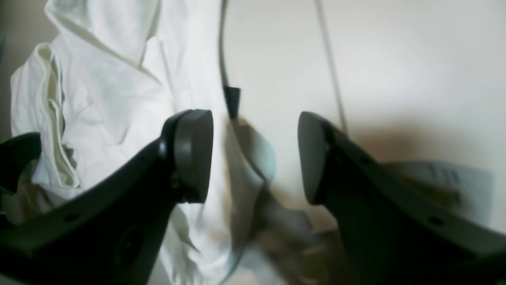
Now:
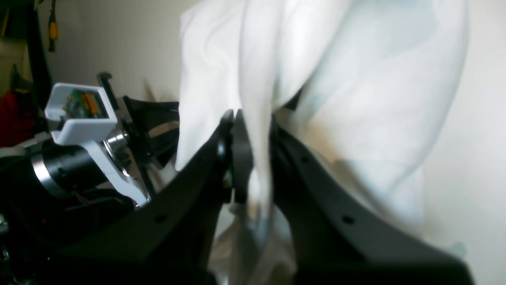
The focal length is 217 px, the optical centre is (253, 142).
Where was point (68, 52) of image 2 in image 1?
out of view
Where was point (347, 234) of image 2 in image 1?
on the gripper
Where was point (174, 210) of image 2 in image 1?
on the gripper
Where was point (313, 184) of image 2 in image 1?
on the gripper
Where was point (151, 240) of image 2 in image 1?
on the gripper
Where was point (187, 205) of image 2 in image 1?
on the gripper
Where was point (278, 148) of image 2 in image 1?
on the gripper
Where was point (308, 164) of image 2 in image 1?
on the gripper
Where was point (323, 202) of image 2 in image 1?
on the gripper
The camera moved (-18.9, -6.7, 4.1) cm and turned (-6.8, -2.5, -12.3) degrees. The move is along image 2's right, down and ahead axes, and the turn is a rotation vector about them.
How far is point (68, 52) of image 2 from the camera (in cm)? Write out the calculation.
Same point in image 1: out of view, so can't triangulate
Depth by eye ≈ 55.7 cm
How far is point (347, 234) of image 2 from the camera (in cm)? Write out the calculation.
Same point in image 1: it moves with the camera, so can't triangulate
Depth by eye ≈ 5.2 cm
